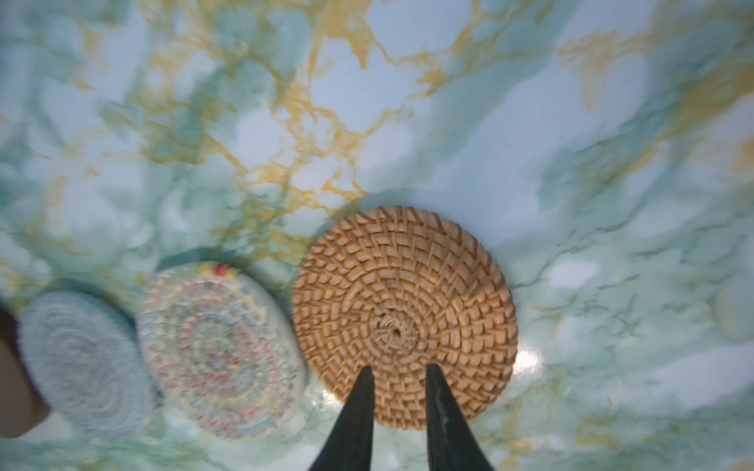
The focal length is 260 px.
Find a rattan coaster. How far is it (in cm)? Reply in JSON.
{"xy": [401, 295], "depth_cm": 11.5}
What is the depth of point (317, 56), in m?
0.11
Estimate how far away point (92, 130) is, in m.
0.13
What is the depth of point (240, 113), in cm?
11.6
